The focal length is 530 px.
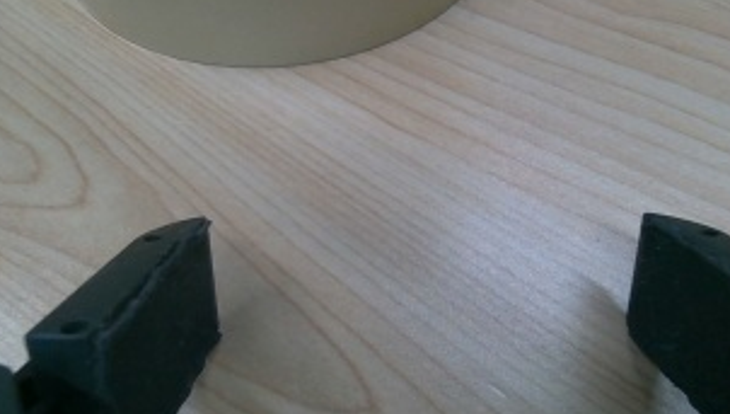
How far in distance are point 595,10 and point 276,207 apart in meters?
0.101

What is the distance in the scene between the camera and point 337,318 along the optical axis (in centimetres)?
10.2

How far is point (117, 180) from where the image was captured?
0.118 meters

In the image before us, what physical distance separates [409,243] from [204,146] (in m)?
0.053

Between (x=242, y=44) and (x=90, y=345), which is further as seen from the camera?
(x=242, y=44)

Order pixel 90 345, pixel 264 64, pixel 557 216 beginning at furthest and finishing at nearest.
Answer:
pixel 264 64 > pixel 557 216 > pixel 90 345

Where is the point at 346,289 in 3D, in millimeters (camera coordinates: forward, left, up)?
(105, 4, -16)

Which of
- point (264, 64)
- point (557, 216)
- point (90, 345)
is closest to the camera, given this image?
point (90, 345)

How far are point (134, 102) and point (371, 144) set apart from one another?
0.059m

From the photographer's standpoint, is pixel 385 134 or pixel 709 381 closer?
pixel 709 381

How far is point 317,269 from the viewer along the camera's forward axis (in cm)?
10.7

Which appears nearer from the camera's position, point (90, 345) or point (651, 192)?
point (90, 345)

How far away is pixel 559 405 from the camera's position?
0.305 feet

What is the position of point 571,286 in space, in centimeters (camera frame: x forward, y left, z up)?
(10.3, -4.1, -1.6)

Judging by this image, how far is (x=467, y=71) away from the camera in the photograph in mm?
131

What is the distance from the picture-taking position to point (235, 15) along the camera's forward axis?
11.9cm

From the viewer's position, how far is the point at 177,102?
0.421 feet

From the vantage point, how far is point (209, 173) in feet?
0.389

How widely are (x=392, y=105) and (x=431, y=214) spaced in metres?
0.031

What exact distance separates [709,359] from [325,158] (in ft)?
0.267

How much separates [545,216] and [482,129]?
0.084ft

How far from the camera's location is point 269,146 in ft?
0.398

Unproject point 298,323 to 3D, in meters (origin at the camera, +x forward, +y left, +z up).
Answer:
(0.101, 0.013, -0.022)
